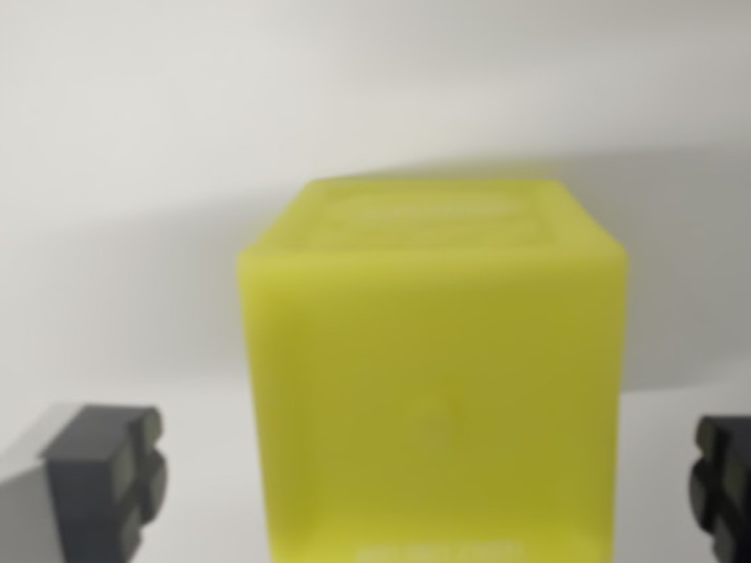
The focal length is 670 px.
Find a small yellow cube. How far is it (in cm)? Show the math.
Location: (434, 322)
Edge pixels: (252, 374), (618, 374)
Size in the image = 618 - 252 = 366 px
Physical size: about 5.0 cm
Distance = focal length * physical size / size in the image = 670 * 5.0 / 366 = 9.2 cm
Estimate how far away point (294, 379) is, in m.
0.093
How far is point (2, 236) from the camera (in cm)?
14.4
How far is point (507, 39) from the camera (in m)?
0.131
